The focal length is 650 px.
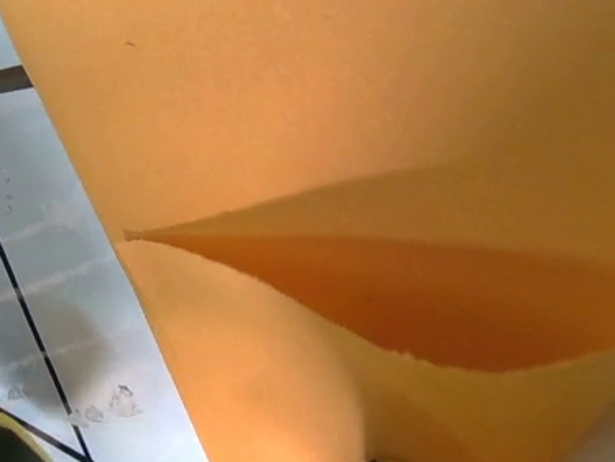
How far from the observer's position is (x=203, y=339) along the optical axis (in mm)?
109

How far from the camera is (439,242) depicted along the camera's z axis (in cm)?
6.9

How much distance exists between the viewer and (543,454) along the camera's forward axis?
0.07 m

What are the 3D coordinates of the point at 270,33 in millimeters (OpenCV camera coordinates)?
(-4, -22, 73)

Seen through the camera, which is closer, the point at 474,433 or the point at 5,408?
the point at 474,433

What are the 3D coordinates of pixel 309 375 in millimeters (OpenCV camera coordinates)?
(0, 21, 93)

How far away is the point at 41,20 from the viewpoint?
10.3cm

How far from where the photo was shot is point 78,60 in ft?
0.33

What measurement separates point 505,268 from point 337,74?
2.7 cm

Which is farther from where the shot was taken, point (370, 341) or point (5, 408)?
point (5, 408)

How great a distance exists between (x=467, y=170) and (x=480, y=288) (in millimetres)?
13

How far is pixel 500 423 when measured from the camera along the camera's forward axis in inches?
2.83

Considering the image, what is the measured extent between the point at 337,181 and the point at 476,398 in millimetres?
30

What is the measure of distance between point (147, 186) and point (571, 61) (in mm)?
68

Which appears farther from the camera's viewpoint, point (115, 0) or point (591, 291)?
point (115, 0)

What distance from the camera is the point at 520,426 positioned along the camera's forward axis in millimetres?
70

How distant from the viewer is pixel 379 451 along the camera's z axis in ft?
0.29
